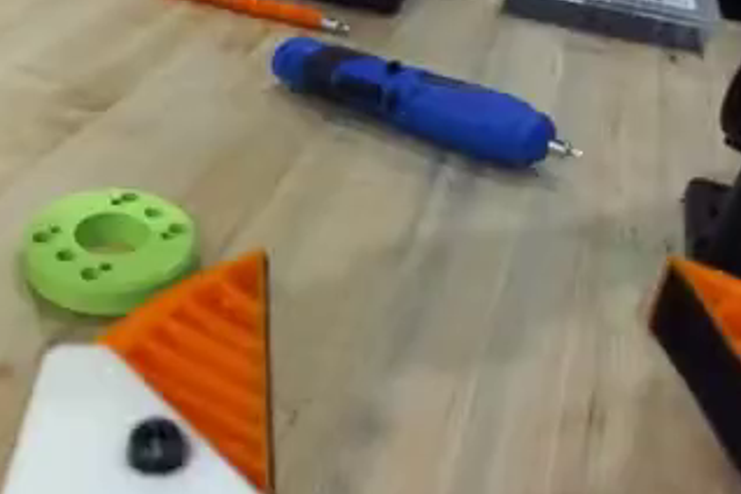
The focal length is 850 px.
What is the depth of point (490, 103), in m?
0.551
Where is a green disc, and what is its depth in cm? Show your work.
Position in the image: (108, 252)
Edges: (23, 265), (196, 240)
Size in the image = √((196 − 23)² + (265 − 240)²) = 175 px
True size ≈ 8.5 cm
Depth = focal length × true size / size in the image = 850 × 8.5 / 175 = 41.3 cm
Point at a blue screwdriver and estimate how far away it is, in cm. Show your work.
Position in the image: (415, 96)
Edges: (274, 60), (570, 151)
Size in the image = √((570 − 274)² + (151 − 60)²) = 310 px
True size ≈ 21.7 cm
Depth = focal length × true size / size in the image = 850 × 21.7 / 310 = 59.5 cm
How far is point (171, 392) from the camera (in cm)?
14.8
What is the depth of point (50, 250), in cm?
41.6
